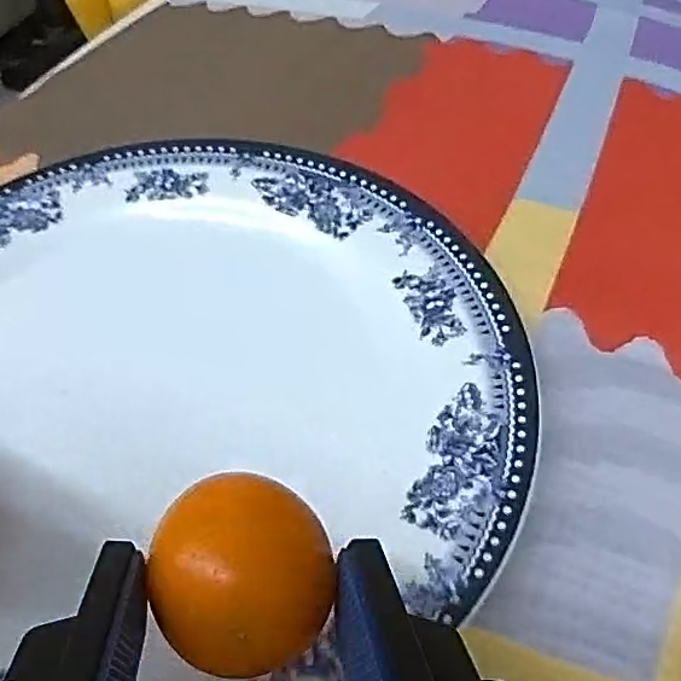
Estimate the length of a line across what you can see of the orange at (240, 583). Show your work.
Physical size ~ 3.4 cm
Edges: (240, 472), (240, 677)
Apparent size = 677 - 472 = 205 px
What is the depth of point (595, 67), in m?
0.31
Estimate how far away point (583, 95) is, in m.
0.29
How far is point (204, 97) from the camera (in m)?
0.32
